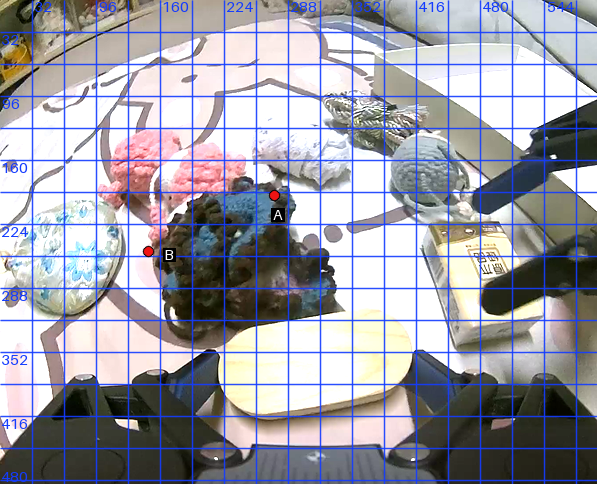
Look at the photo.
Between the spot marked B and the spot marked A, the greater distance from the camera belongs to the spot marked B.
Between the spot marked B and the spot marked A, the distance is 106mm.
